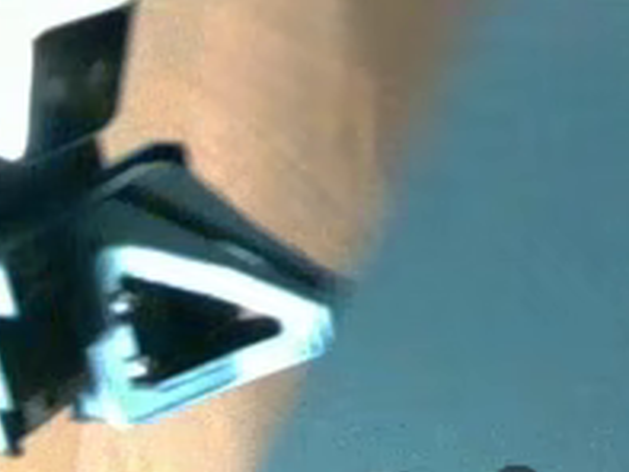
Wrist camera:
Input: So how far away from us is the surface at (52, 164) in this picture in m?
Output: 0.307 m
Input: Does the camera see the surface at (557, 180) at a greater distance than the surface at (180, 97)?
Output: no
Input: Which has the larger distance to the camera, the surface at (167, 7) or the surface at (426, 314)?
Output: the surface at (167, 7)
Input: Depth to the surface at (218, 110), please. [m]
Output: 0.628 m
